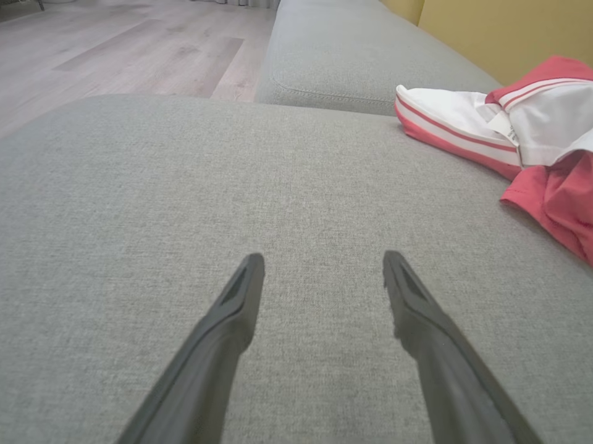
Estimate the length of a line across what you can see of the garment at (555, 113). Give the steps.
Actual size: about 11.3 cm
Endpoints: (509, 179), (588, 68)
Size in the image = sqrt((588 - 509)^2 + (179 - 68)^2) = 136 px
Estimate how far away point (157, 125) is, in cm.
28.5
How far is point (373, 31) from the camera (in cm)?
78.9
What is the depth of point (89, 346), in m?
0.133
